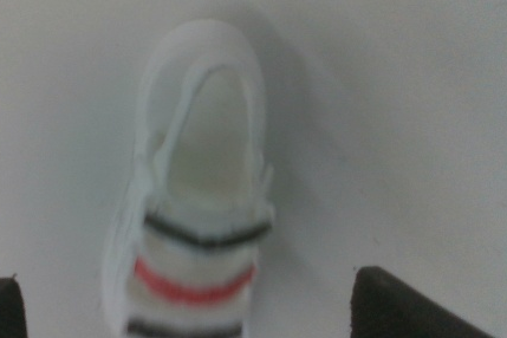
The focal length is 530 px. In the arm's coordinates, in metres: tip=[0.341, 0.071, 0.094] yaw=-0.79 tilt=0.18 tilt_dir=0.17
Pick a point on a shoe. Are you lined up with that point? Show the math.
Shoe: pixel (189, 228)
Spot straight below the gripper: (171, 236)
Gap right in the image: about 0.005 m
Gap up in the image: about 0.002 m
Image right, in the arm's axes = (cos(yaw), sin(yaw)) = (cos(-0.79), sin(-0.79)) = (0.704, -0.710)
Image up, in the arm's axes = (-sin(yaw), cos(yaw)) = (0.710, 0.704)
Move = gap right * image right + gap up * image up = 0.005 * (0.704, -0.710) + 0.002 * (0.710, 0.704) = (0.005, -0.002) m
Goal = tip + move = (0.341, 0.071) + (0.005, -0.002) = (0.346, 0.069) m
Length of the move = sqrt(0.005^2 + (-0.002)^2) = 0.005 m
Lined up (within 0.02 m)? 0.005 < 0.02, so yes
